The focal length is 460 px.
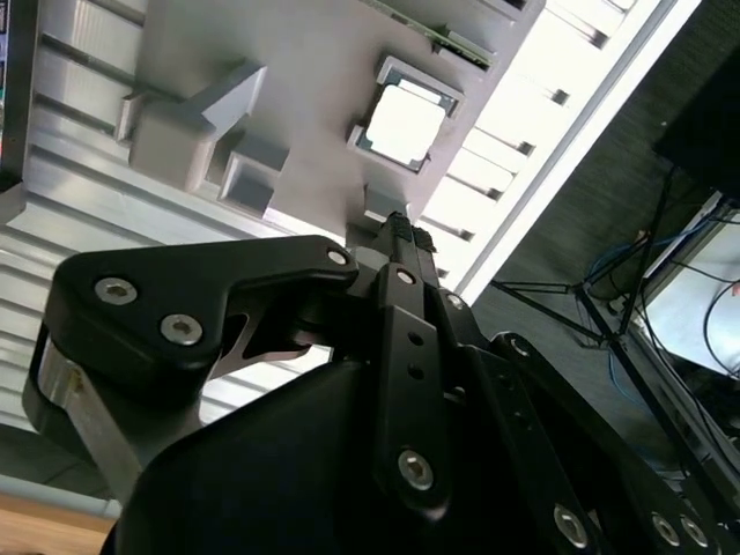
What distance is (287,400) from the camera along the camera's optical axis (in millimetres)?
73

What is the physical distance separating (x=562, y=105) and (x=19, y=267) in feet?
1.479

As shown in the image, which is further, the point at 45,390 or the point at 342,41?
the point at 342,41

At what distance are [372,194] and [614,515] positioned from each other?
27.3cm

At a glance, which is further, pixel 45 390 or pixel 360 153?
pixel 360 153

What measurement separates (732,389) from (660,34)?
178.8 centimetres

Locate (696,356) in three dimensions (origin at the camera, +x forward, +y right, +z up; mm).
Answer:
(1382, 1001, -248)

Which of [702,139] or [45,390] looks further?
[702,139]

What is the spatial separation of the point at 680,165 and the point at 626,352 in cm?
46.2

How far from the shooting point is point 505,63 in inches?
11.52

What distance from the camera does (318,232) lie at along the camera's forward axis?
36.8cm

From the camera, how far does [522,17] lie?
259 mm

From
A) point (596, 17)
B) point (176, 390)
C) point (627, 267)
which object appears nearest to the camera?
point (176, 390)

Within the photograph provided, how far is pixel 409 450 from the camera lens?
6.7cm

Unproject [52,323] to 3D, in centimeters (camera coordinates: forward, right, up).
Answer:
(7.3, -5.1, -0.8)

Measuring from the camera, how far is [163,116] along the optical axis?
0.178 m

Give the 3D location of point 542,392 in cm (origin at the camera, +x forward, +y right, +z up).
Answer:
(10.4, 4.0, -2.7)

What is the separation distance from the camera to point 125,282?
0.077 meters

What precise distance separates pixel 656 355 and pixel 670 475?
115.8 centimetres

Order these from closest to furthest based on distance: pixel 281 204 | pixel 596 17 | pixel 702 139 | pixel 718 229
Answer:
1. pixel 596 17
2. pixel 281 204
3. pixel 702 139
4. pixel 718 229

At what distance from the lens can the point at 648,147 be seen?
3.814ft

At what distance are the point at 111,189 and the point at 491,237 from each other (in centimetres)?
29.9

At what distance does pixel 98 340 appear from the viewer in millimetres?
68
